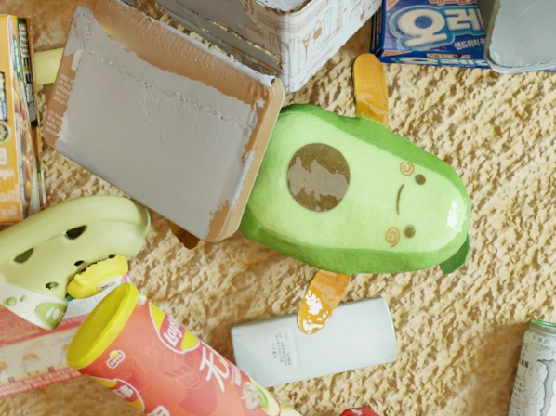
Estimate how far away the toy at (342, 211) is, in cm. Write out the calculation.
Opposite edges: (353, 67), (466, 257)
Real size ≈ 17.5 cm
Size in the image = √((466 − 353)² + (257 − 67)²) = 221 px
Focal length ≈ 850 px
Distance = focal length × real size ÷ size in the image = 850 × 17.5 ÷ 221 = 67.3 cm
